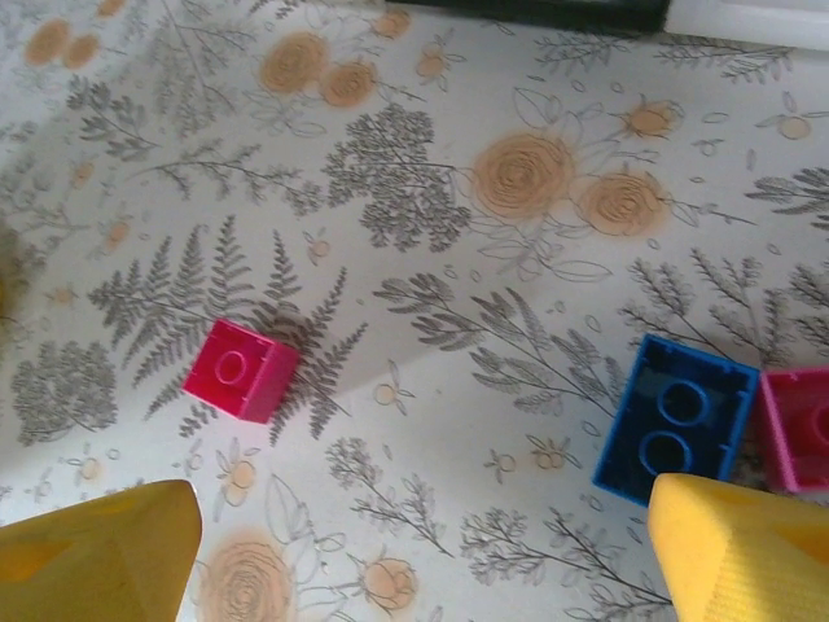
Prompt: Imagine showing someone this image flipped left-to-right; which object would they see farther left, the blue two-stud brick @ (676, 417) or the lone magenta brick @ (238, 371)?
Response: The blue two-stud brick.

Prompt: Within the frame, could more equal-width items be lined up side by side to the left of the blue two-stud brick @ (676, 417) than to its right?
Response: Yes.

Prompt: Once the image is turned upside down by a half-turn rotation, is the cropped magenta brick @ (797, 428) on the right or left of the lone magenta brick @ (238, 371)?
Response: Left.

